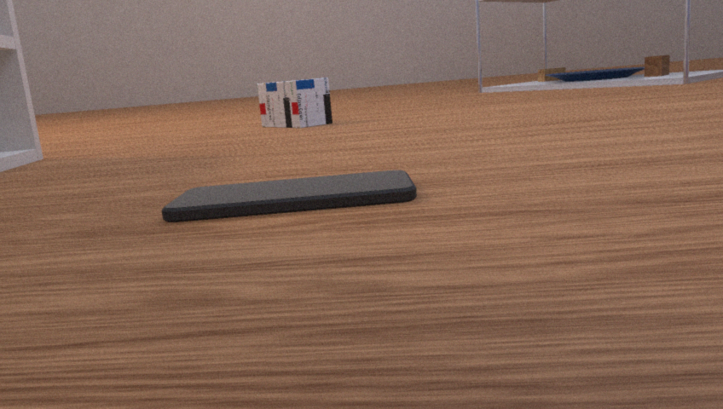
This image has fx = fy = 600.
How far is the spot at [194, 212] from where the picture was taken? [mm] Digits only. Answer: 331
Depth reading at the box at pixel [295, 103]? [mm] Digits only. Answer: 920
I need to know which is nearer the camera, the phone at pixel [291, 196] or the spot at [166, 60]. Answer: phone at pixel [291, 196]
